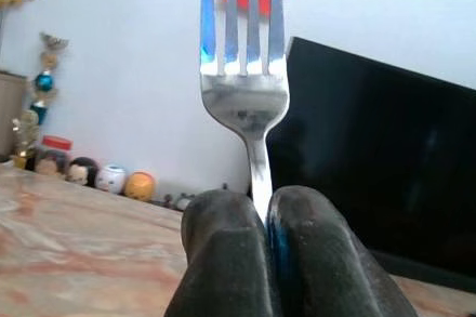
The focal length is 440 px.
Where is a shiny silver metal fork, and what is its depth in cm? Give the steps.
Location: (246, 98)
Edges: (201, 86), (287, 86)
Apparent span = 287 - 201 = 86 px
True span ~ 2.4 cm
Distance = focal length * true span / apparent span = 440 * 2.4 / 86 = 12.3 cm
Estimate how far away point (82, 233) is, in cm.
65.0
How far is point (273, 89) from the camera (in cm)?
12.1
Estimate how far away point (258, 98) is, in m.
0.120
